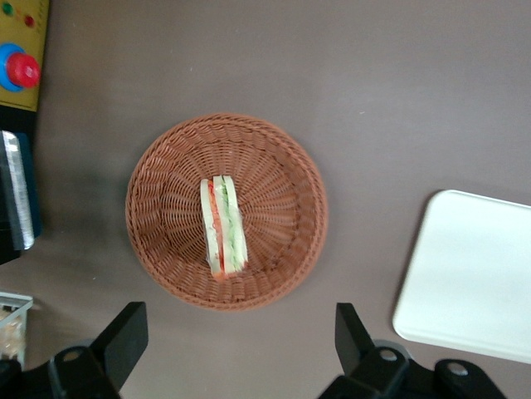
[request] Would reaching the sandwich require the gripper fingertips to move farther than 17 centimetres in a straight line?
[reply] yes
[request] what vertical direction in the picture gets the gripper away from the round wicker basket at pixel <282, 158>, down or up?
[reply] down
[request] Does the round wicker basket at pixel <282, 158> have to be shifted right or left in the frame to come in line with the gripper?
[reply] left
